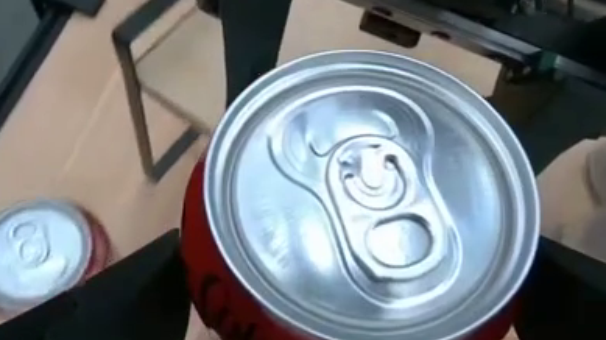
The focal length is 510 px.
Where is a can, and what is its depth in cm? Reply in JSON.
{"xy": [360, 212], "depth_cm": 8.3}
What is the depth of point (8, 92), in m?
0.40
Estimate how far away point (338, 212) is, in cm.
8.3
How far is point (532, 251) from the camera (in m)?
0.08
